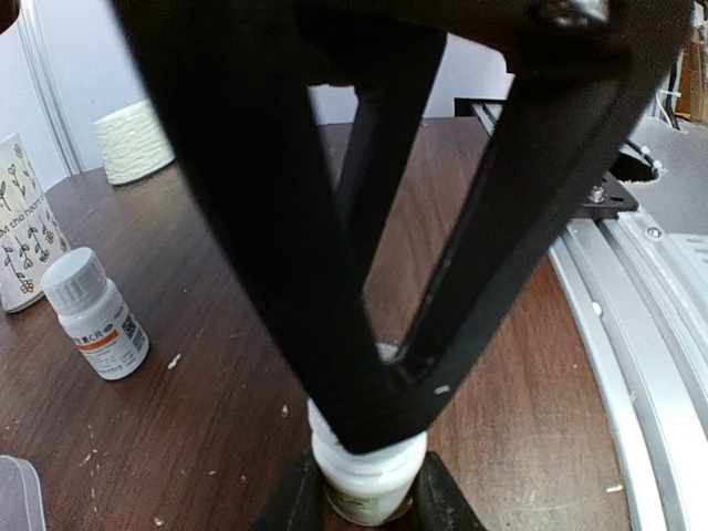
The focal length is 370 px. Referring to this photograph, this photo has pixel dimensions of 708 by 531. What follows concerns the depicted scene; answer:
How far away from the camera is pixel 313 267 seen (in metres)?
0.036

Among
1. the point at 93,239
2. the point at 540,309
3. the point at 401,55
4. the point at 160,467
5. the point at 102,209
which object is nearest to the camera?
the point at 401,55

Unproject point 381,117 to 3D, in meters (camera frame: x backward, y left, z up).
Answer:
(-0.078, -0.004, 0.035)

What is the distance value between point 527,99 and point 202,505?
0.140 metres

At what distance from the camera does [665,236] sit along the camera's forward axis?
182 millimetres

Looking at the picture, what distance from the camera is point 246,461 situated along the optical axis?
116 millimetres

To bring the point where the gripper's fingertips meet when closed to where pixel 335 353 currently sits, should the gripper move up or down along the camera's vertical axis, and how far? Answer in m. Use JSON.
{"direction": "up", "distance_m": 0.044}

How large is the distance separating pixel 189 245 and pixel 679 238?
329 millimetres

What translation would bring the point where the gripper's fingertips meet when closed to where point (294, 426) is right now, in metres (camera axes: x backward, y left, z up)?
(-0.033, 0.026, -0.001)

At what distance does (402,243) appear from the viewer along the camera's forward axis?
0.684ft

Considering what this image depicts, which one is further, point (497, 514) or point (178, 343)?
point (178, 343)

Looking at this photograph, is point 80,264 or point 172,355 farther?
point 172,355

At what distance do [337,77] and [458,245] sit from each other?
0.046 metres

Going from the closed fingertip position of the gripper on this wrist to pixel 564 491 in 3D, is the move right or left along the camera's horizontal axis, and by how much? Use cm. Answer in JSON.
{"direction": "right", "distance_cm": 6.2}

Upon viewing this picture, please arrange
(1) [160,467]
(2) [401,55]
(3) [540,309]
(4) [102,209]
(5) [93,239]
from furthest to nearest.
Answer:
(4) [102,209] > (5) [93,239] > (3) [540,309] > (1) [160,467] > (2) [401,55]

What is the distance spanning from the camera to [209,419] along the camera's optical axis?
130mm

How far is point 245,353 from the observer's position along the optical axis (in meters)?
0.157

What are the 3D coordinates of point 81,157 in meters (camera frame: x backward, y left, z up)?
(-0.567, 0.563, 0.237)

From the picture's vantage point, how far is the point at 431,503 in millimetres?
66

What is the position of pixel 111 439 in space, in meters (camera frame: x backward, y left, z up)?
(-0.122, 0.107, -0.069)

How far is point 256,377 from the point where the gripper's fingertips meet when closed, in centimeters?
7.0

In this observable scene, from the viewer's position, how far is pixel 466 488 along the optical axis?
3.96 inches

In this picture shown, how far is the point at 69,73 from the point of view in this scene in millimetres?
462

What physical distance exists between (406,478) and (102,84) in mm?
723

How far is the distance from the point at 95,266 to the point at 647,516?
227 millimetres

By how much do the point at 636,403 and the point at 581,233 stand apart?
4.58 inches
